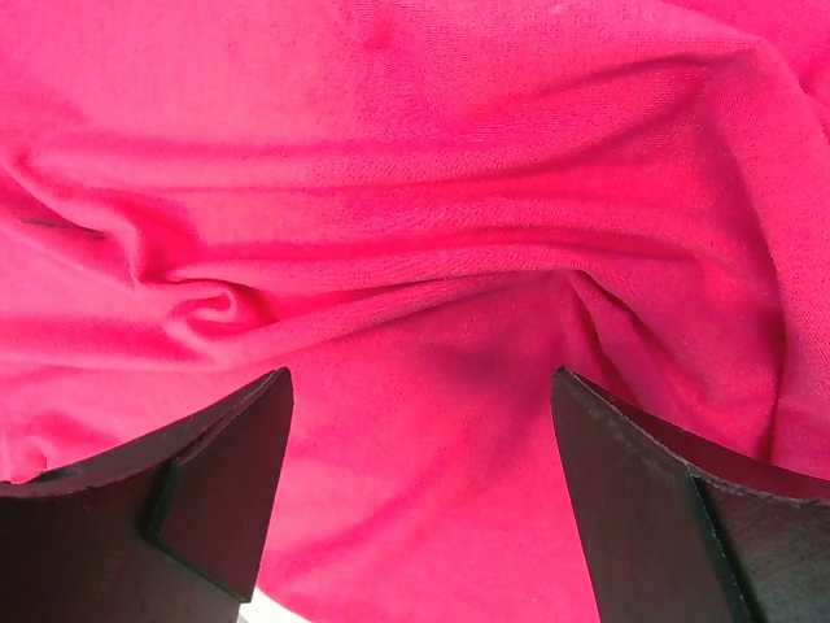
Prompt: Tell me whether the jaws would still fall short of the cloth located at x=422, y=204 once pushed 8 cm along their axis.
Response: nope

